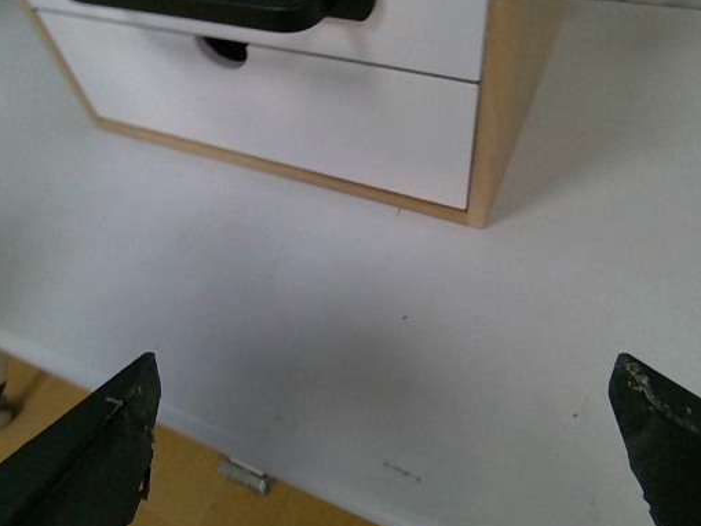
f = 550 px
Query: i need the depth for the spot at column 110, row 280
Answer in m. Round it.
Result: 0.38 meters
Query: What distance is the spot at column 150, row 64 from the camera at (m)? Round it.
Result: 0.37 meters
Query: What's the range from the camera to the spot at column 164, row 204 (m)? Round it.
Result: 0.41 meters
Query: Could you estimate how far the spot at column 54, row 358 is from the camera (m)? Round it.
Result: 0.34 meters
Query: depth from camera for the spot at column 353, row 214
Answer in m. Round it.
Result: 0.38 meters
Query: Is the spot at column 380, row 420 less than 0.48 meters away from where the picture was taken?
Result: yes
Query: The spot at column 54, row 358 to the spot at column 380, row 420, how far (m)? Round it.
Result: 0.21 meters
